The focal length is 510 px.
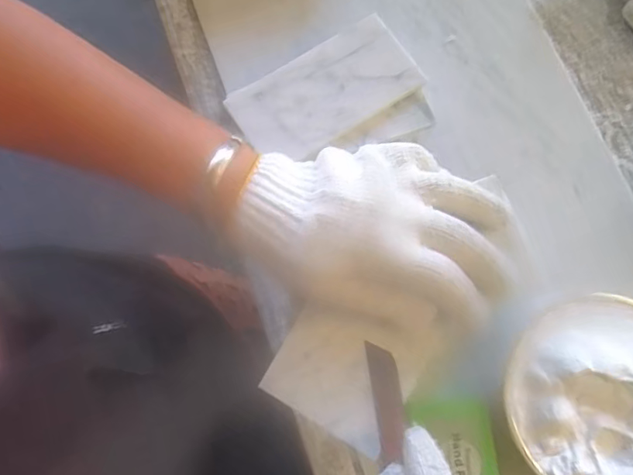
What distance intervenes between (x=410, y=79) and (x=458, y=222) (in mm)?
184

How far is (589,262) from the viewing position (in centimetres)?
43.5

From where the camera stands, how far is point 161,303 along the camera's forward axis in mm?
476

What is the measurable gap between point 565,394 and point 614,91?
0.292 m

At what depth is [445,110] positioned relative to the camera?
469 millimetres

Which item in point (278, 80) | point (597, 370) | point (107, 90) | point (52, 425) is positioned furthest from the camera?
point (278, 80)

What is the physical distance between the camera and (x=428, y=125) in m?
0.428

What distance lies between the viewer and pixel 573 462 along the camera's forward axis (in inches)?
14.65

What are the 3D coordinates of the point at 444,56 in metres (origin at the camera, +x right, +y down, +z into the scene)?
(0.119, -0.170, 0.482)

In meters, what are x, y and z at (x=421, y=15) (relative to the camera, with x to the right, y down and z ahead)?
(0.100, -0.214, 0.493)

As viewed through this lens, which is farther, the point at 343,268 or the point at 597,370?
the point at 597,370

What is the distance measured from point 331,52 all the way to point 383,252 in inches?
8.91

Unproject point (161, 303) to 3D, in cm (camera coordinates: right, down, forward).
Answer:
(-14.5, 6.1, 47.6)

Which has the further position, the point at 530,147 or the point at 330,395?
the point at 530,147

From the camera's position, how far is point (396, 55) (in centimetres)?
42.9

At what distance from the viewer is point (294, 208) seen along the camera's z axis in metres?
0.283

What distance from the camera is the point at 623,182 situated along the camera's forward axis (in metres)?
0.466

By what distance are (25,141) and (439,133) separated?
0.331 meters

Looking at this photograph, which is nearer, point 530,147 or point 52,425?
point 52,425

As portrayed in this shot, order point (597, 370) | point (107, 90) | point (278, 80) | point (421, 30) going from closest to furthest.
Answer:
1. point (107, 90)
2. point (597, 370)
3. point (278, 80)
4. point (421, 30)

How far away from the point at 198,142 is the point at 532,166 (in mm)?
308

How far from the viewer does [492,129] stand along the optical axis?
0.465m

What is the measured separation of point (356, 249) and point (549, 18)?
37.8 cm
